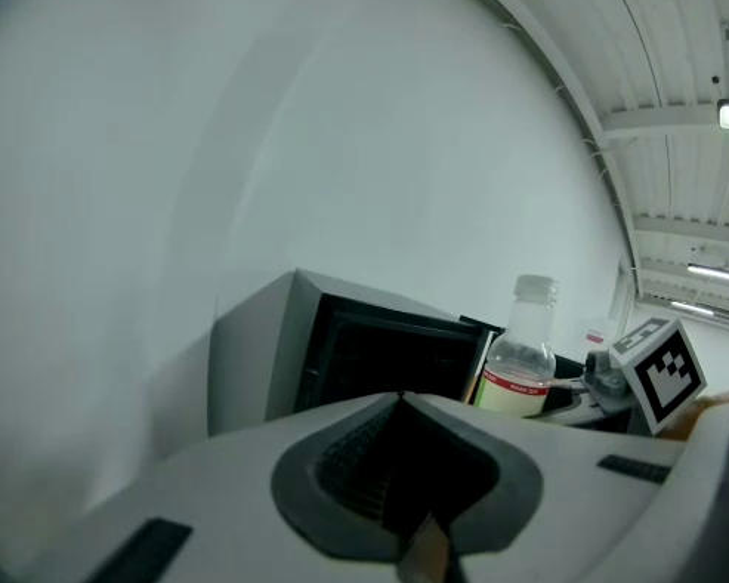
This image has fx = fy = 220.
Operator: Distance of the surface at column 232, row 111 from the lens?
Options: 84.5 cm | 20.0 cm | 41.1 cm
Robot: 41.1 cm
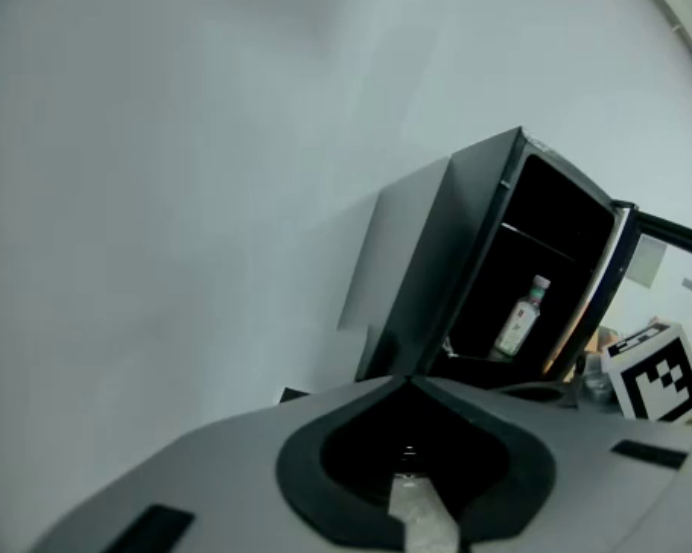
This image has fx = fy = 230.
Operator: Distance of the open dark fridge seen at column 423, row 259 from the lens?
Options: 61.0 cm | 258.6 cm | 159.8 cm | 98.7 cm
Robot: 61.0 cm
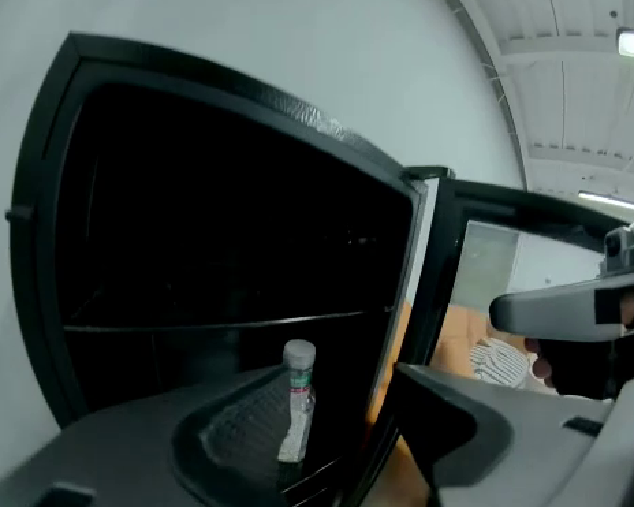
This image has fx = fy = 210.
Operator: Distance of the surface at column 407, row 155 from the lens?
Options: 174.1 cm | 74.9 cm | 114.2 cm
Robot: 74.9 cm
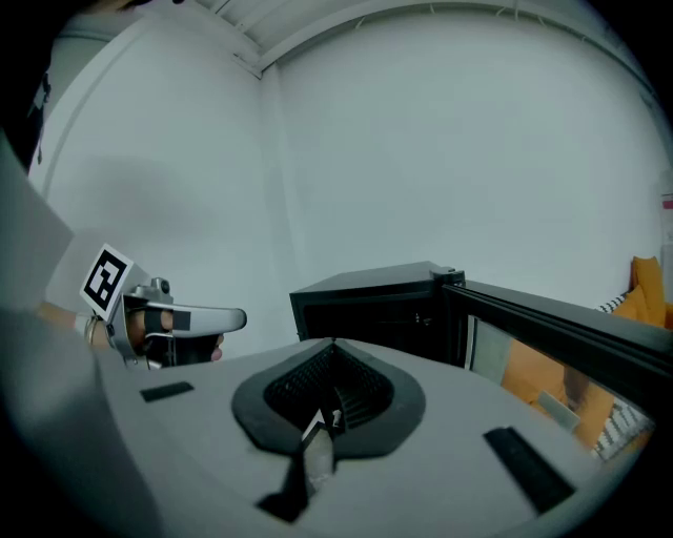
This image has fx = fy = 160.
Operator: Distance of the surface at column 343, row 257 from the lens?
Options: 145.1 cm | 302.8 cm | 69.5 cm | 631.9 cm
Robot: 69.5 cm
